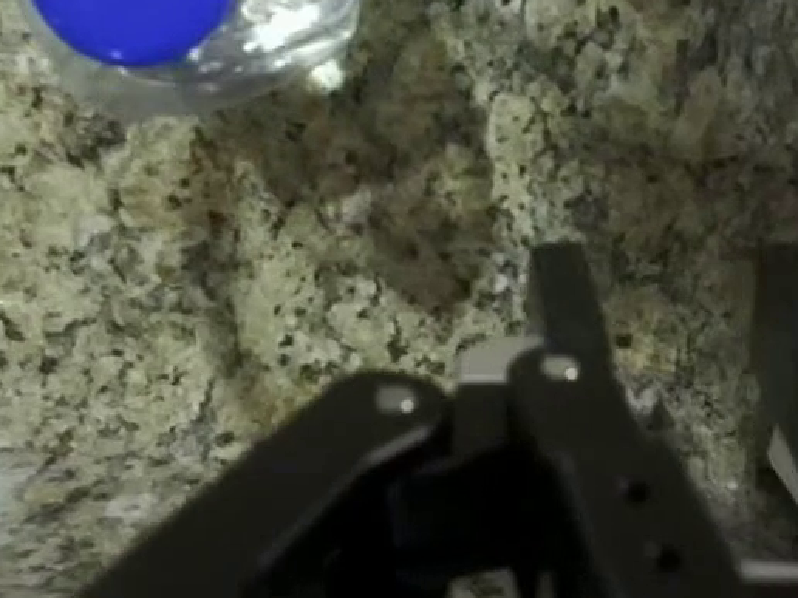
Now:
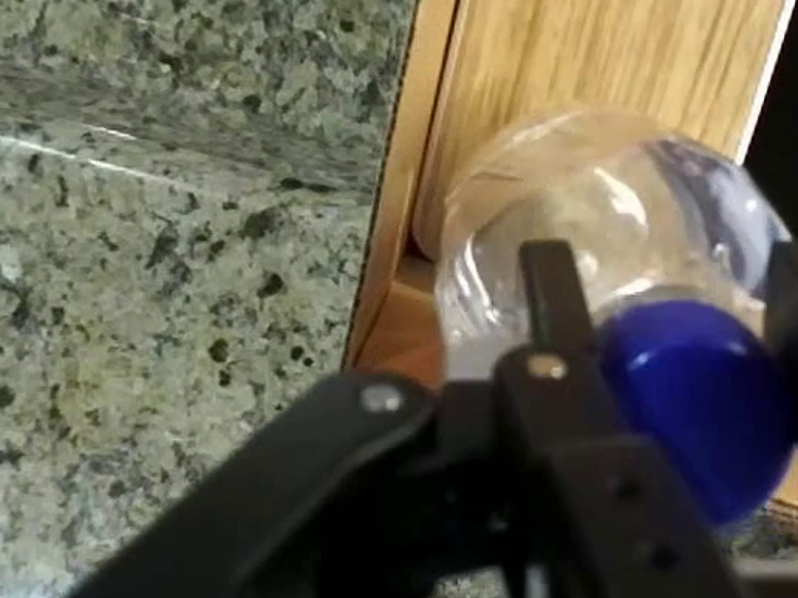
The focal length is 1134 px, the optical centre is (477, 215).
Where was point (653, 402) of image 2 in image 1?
moved
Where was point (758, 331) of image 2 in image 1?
moved
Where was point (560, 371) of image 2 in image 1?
on the gripper
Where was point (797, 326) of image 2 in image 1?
on the gripper
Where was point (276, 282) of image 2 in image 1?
out of view
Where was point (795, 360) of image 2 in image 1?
on the gripper
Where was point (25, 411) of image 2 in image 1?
out of view
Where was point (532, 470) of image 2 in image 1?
on the gripper
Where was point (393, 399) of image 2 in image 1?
on the gripper
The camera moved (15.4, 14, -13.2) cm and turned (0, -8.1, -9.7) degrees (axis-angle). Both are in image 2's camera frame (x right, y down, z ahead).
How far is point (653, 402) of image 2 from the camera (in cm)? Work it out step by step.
In image 1: it moved, so can't triangulate
Estimated depth ≈ 14.8 cm
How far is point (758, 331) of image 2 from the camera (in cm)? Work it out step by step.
In image 1: it moved, so can't triangulate
Estimated depth ≈ 17.2 cm
